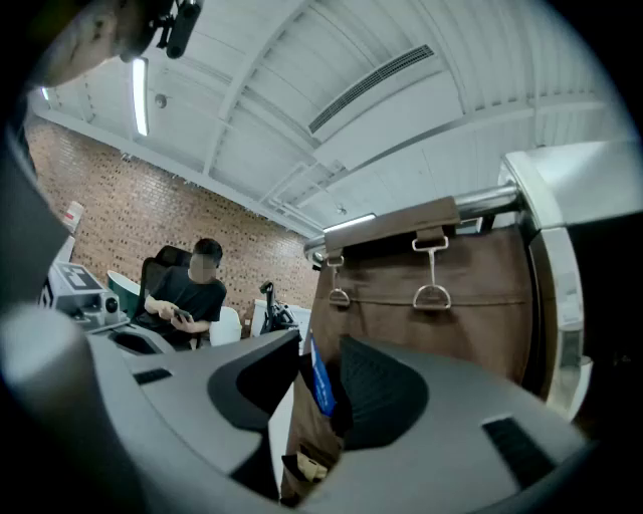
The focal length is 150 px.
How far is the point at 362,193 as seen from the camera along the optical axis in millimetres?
2612

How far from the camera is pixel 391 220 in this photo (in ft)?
0.46

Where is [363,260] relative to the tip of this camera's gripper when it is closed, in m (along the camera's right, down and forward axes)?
(0.059, -0.047, 0.070)

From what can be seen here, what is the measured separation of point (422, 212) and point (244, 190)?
10.739 feet

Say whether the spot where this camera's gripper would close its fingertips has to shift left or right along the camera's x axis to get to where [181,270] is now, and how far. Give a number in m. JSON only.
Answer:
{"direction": "left", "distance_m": 0.928}

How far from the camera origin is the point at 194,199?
6.876ft

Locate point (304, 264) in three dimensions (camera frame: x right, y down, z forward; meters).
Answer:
(-0.351, 0.208, 3.531)

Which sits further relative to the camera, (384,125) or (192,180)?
(192,180)

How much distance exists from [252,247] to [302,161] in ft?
5.86

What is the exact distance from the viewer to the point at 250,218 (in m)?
2.80

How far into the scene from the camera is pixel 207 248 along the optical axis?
75.8 centimetres

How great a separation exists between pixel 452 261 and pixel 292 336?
0.468 feet

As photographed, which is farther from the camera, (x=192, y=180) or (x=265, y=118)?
(x=192, y=180)

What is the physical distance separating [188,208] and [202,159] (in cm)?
90.7

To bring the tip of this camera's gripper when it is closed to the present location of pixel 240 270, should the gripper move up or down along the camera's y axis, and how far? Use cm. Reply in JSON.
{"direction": "down", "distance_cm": 21.5}

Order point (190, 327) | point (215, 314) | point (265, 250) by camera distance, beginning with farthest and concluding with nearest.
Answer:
point (265, 250), point (215, 314), point (190, 327)

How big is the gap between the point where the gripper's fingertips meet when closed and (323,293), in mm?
128

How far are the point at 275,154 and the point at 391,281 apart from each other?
2549 millimetres

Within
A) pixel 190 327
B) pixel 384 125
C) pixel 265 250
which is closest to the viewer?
pixel 190 327

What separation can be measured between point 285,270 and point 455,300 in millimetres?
3202

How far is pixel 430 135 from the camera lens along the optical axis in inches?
48.62

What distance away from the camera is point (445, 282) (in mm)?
105

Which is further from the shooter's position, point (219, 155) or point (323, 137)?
point (219, 155)

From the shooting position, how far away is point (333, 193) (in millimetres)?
2700

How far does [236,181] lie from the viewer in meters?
2.53

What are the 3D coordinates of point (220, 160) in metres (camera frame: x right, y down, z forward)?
(-1.699, -1.640, 2.064)

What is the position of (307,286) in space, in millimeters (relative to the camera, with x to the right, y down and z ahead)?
(-279, 727, 3499)
